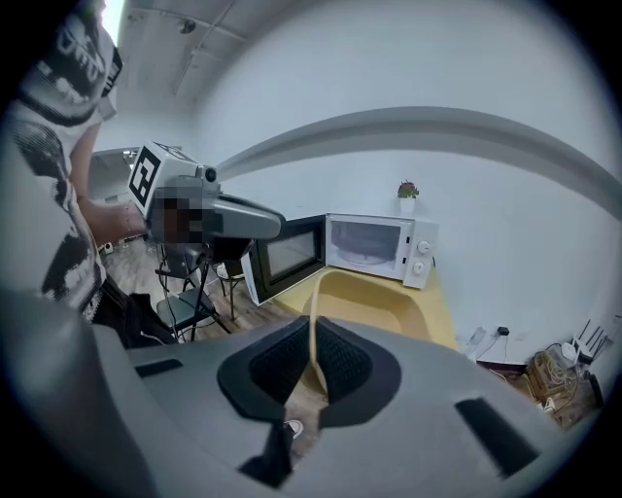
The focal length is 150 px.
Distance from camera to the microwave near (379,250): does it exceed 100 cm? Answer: No.
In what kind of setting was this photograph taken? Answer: It was taken indoors, in a room with plain white walls and a wood-look floor.
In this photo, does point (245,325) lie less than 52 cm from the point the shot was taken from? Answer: No.
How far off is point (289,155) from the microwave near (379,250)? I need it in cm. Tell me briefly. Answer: Around 94.1 cm, point to point.
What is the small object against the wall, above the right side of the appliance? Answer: A small potted plant
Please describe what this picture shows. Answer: A gripper holds the edge of a yellow bin in front of an open white microwave, while a person at the left holds another gripper device bearing a black-and-white marker.
